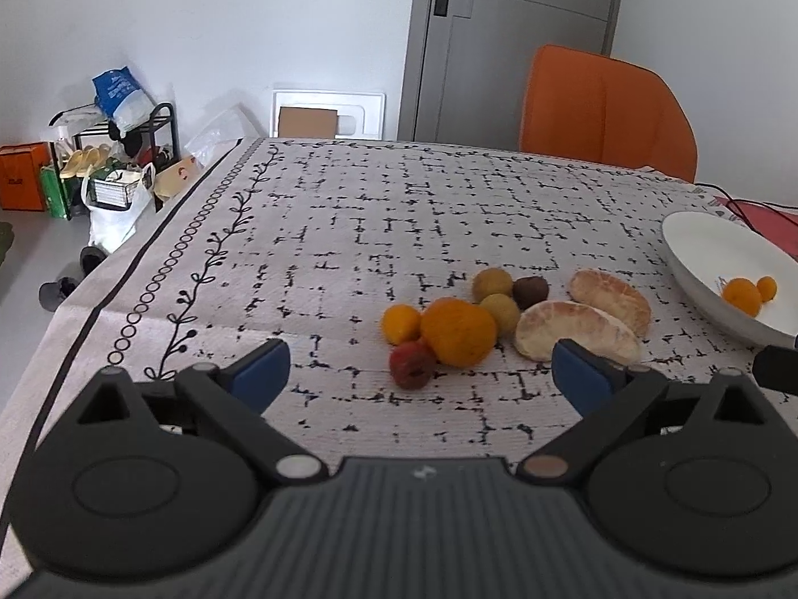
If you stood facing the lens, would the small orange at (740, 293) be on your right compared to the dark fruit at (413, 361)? no
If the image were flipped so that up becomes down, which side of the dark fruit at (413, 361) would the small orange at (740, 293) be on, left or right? right
